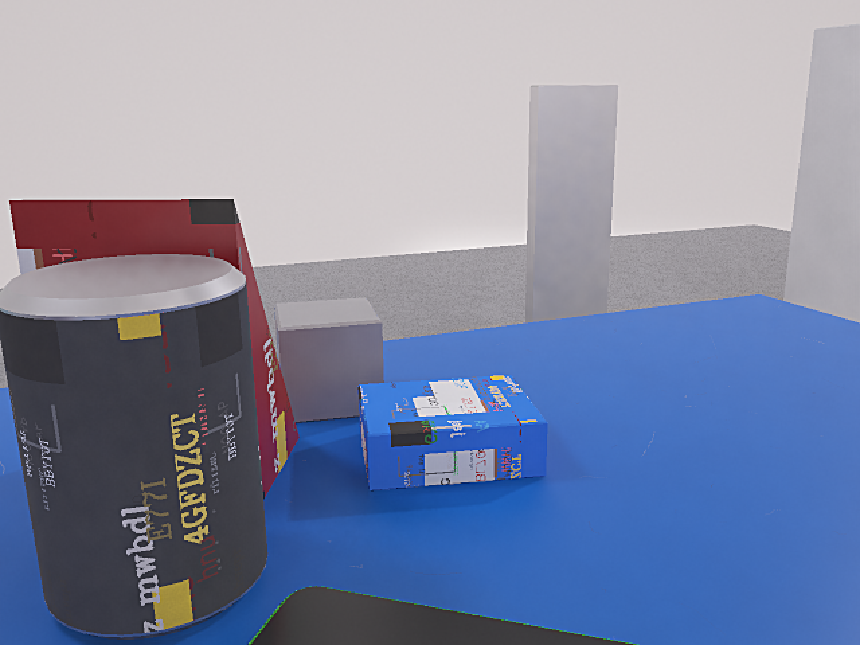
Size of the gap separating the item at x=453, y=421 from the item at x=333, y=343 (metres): 0.02 metres
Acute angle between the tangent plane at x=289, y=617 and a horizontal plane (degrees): 0°
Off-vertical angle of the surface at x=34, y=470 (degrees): 0°
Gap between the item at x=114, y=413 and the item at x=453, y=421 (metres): 0.06 metres
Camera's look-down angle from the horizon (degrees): 16°
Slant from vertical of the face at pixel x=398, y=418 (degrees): 90°
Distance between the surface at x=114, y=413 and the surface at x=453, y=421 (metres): 0.16 metres
